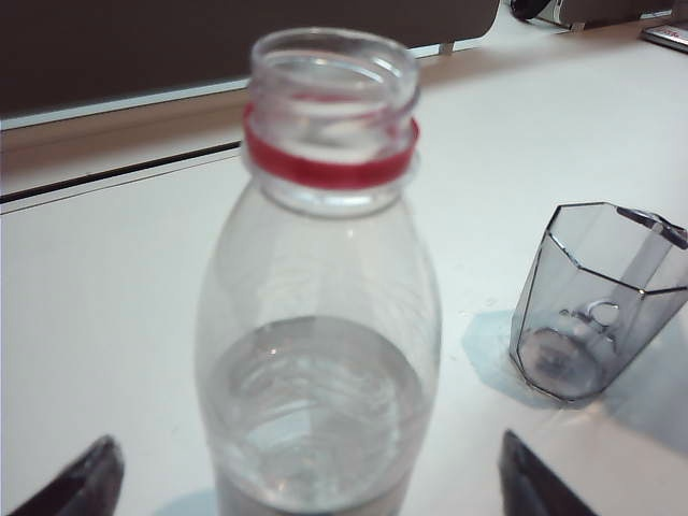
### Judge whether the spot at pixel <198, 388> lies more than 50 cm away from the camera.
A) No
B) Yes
A

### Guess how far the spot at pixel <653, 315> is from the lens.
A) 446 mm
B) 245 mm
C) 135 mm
B

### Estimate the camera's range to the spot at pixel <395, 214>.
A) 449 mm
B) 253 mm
A

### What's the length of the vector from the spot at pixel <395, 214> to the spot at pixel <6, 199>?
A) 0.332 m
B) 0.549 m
A

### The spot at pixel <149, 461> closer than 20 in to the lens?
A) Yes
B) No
A

